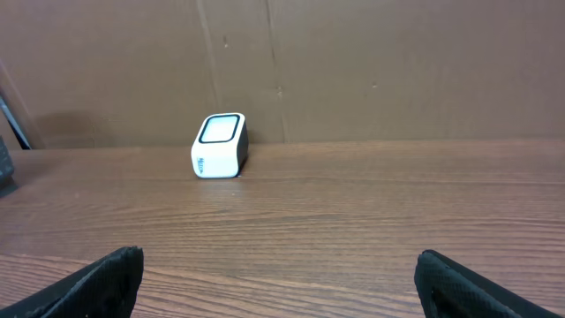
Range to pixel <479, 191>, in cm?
Roughly 40.7 cm
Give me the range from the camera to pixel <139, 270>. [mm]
Roughly 95 mm
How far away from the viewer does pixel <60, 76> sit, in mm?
Roughly 742 mm
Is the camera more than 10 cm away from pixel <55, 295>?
No
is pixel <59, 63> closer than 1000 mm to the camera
Yes
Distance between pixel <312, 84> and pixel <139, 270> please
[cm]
Roughly 53.8 cm
